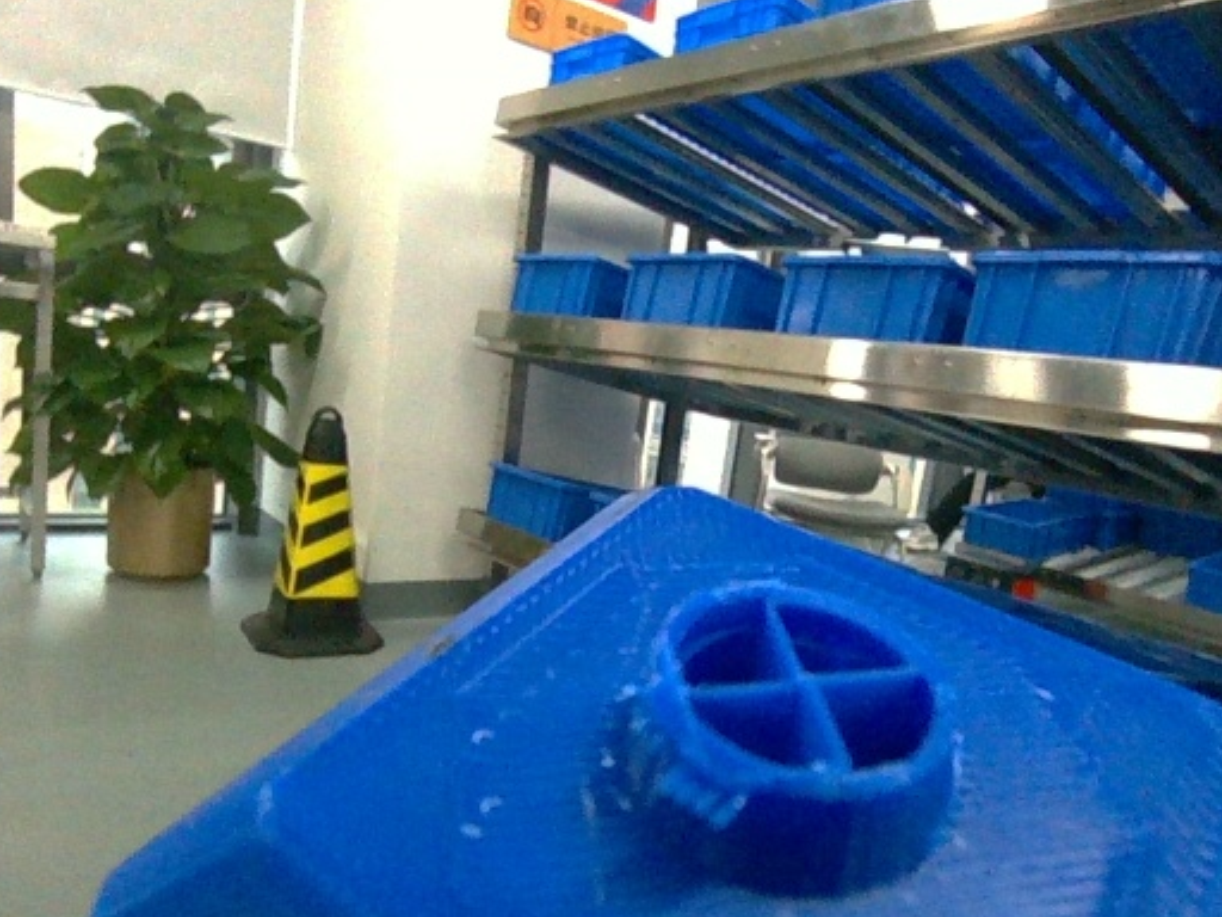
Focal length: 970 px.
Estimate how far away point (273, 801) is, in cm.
7.2
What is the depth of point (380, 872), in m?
0.069
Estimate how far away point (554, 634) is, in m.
0.092
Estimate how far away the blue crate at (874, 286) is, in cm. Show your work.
Physical size ≈ 14.5 cm
Opposite edges: (873, 337), (876, 256)
Size in pixels = √((876 - 873)² + (337 - 256)²) = 81 px
Depth = focal length × physical size / size in pixels = 970 × 14.5 / 81 = 173.6 cm
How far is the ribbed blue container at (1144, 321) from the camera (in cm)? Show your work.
Physical size ≈ 14.4 cm
Opposite edges: (1140, 360), (1154, 253)
Size in pixels = √((1154 - 1140)² + (360 - 253)²) = 108 px
Depth = focal length × physical size / size in pixels = 970 × 14.4 / 108 = 129.3 cm
